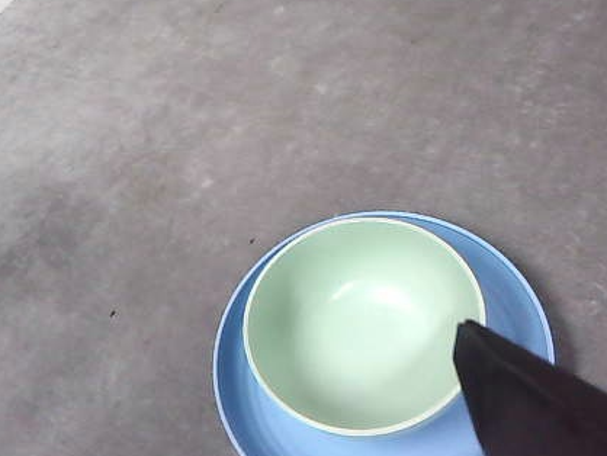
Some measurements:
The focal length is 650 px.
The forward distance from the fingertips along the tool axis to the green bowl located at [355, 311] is 10.7 inches.
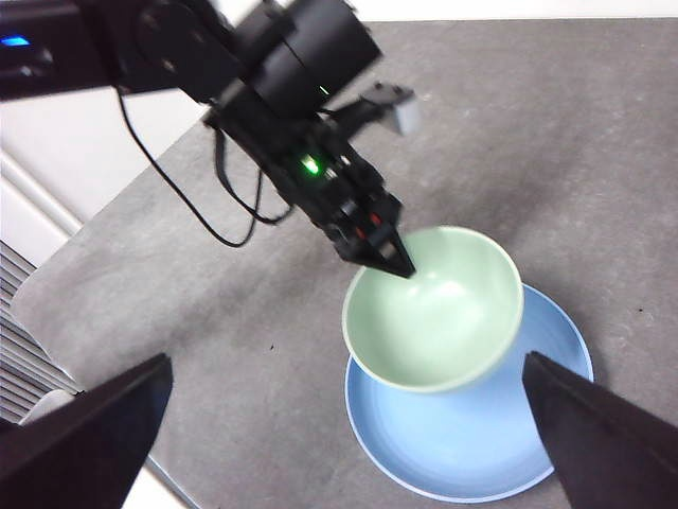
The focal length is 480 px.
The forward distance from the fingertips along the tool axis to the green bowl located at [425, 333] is 9.1 inches.
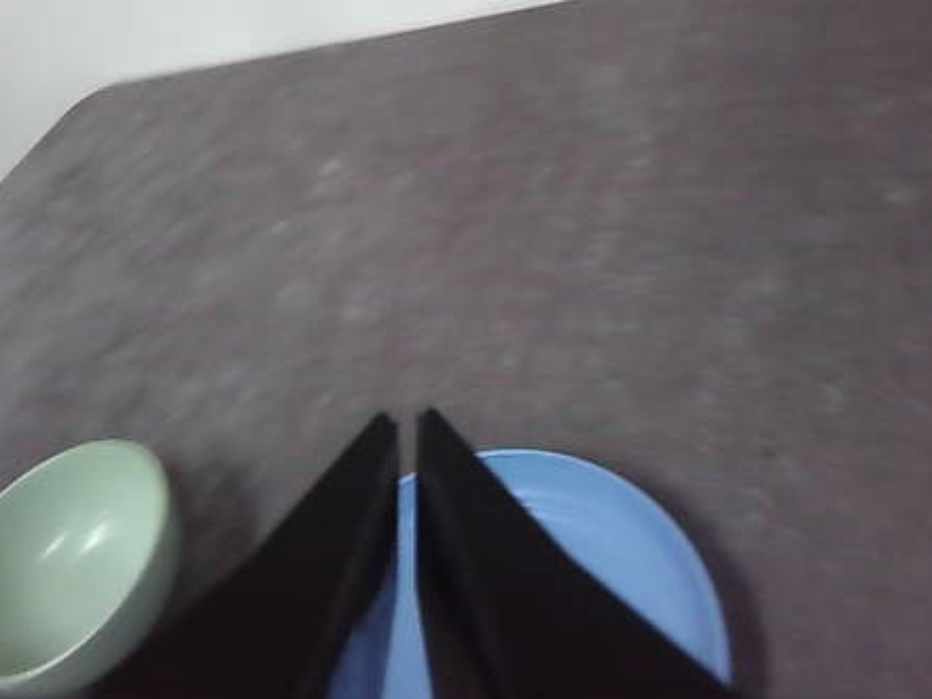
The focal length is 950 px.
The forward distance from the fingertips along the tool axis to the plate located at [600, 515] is 9.7 inches.
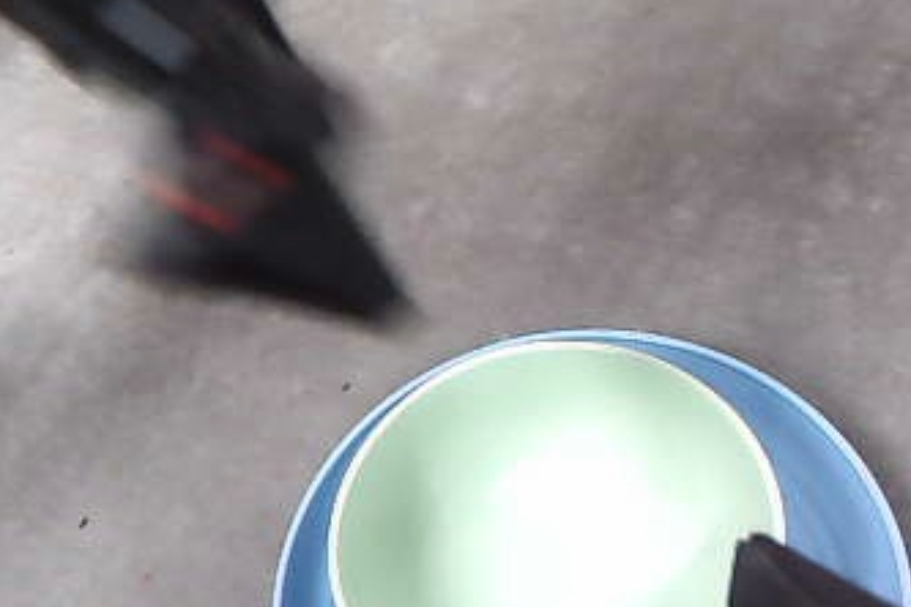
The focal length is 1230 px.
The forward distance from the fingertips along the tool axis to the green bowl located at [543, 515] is 10.6 inches.
